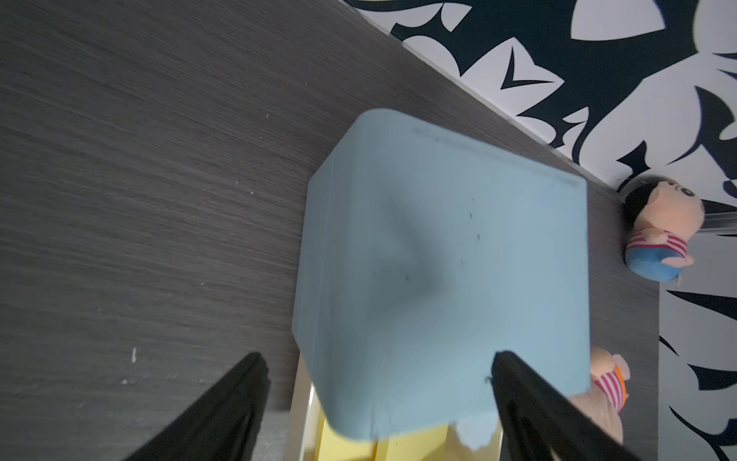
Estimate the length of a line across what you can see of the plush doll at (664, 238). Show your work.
Actual size ≈ 17.0 cm
Edges: (664, 181), (664, 281)
Size in pixels = 281 - 181 = 100 px
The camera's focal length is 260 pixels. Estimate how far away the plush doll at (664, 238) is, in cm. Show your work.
Distance from the camera = focal length × actual size / size in pixels = 260 × 17.0 / 100 = 44.2 cm
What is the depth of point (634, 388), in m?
0.49
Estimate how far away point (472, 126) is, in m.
0.38
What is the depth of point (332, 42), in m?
0.29
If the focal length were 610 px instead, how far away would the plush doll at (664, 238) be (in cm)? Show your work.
Distance from the camera = focal length × actual size / size in pixels = 610 × 17.0 / 100 = 103.7 cm
